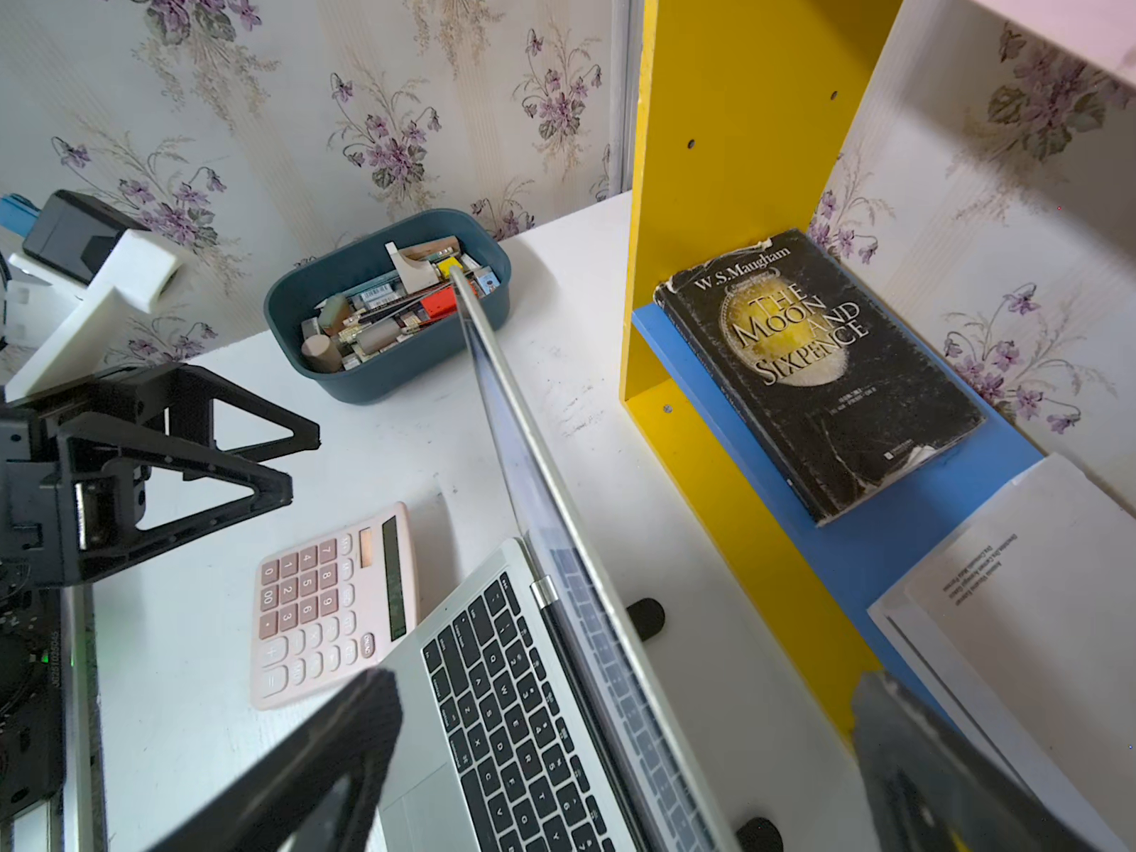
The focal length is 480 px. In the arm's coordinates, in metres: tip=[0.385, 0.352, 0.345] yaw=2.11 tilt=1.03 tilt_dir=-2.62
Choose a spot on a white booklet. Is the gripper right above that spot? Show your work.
White booklet: at (1110, 679)
Where the gripper would land: (603, 726)
Error right in the picture ≈ 0.259 m
Error up in the picture ≈ 0.021 m
Picture right, in the arm's axes = (cos(yaw), sin(yaw)) = (cos(2.11), sin(2.11)) = (-0.513, 0.858)
Picture up, in the arm's axes = (-sin(yaw), cos(yaw)) = (-0.858, -0.513)
Move = error right · picture right + error up · picture up = 0.259 · (-0.513, 0.858) + 0.021 · (-0.858, -0.513) = (-0.151, 0.211) m
Target = tip + move = (0.385, 0.352) + (-0.151, 0.211) = (0.234, 0.563) m
Length of the move = √((-0.151)² + 0.211²) = 0.259 m
Lined up (within 0.02 m)? 0.259 ≥ 0.02, so no
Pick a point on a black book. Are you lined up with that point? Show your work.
Black book: at (845, 397)
Where the gripper would land: (603, 726)
Error right in the picture ≈ 0.173 m
Error up in the picture ≈ 0.196 m
Picture right, in the arm's axes = (cos(yaw), sin(yaw)) = (cos(2.11), sin(2.11)) = (-0.513, 0.858)
Picture up, in the arm's axes = (-sin(yaw), cos(yaw)) = (-0.858, -0.513)
Move = error right · picture right + error up · picture up = 0.173 · (-0.513, 0.858) + 0.196 · (-0.858, -0.513) = (-0.257, 0.048) m
Target = tip + move = (0.385, 0.352) + (-0.257, 0.048) = (0.128, 0.400) m
Length of the move = √((-0.257)² + 0.048²) = 0.261 m
Lined up (within 0.02 m)? 0.261 ≥ 0.02, so no
